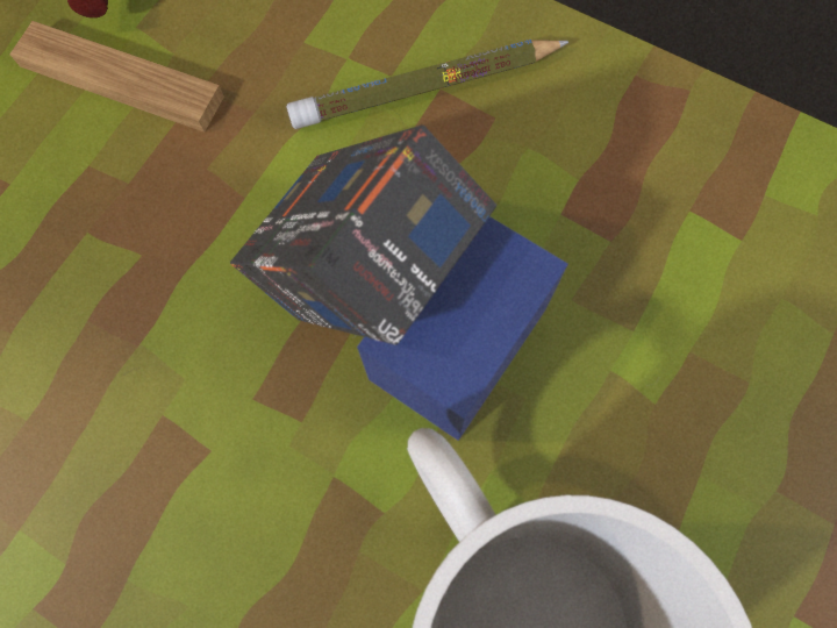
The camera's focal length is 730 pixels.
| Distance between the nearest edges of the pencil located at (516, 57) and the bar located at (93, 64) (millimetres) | 31 |
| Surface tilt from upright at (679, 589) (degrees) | 2 |
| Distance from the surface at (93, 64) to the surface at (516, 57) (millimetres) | 182 |
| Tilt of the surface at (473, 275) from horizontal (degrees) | 0 |
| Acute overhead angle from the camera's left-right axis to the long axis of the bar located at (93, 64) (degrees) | 22 |
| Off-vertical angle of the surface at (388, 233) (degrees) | 53 |
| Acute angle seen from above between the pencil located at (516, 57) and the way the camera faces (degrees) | 75 |
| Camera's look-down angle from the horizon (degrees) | 72 |
